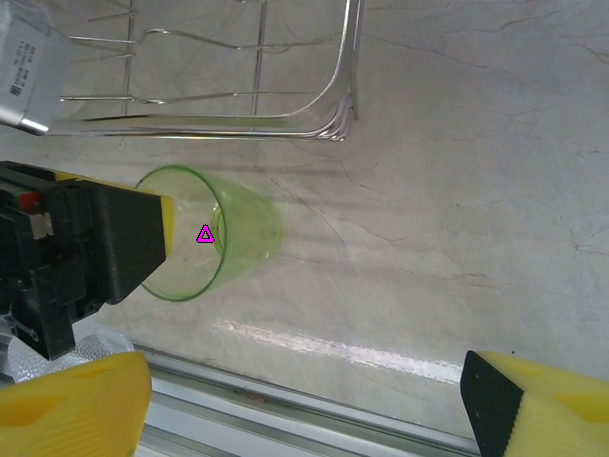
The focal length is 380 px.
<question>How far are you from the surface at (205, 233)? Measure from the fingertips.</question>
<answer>8.2 inches.</answer>
